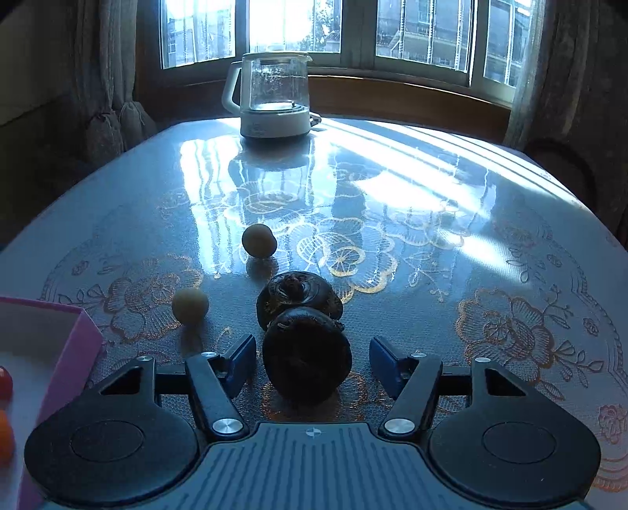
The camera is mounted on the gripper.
What is the direct line distance between point (x=328, y=126) and the pink box @ (x=74, y=345)? Round it.
~59 centimeters
Give me the depth of the pink box @ (x=74, y=345). Round it.
~13 centimeters
distance from camera to point (x=476, y=369)? Round it.
~8 centimeters
What's the depth to point (x=328, y=126)? Round it.
~57 centimeters
How far is point (x=298, y=186) from where the picture was taken? Round it.
~33 centimeters
